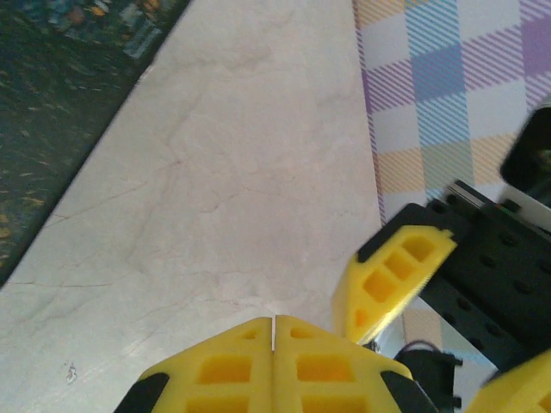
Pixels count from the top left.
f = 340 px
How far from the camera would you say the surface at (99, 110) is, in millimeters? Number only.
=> 132
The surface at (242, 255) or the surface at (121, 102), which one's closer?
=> surface at (121, 102)
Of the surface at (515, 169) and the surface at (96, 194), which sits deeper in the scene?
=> surface at (96, 194)
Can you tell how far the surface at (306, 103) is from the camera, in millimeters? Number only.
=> 454
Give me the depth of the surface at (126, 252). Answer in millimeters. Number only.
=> 230
